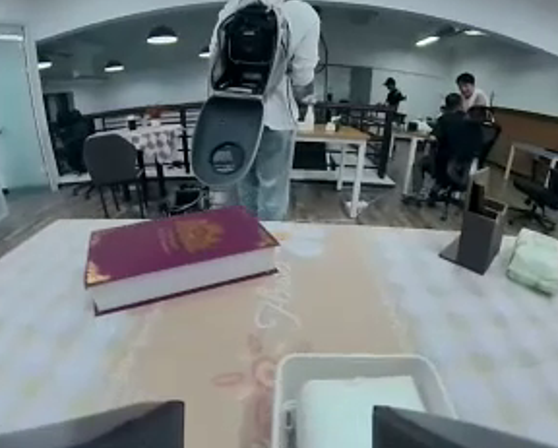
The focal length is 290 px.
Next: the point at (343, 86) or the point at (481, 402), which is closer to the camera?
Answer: point at (481, 402)
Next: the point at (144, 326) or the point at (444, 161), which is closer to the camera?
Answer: point at (144, 326)
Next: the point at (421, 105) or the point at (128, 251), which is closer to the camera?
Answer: point at (128, 251)
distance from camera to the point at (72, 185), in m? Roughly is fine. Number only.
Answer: 3.8
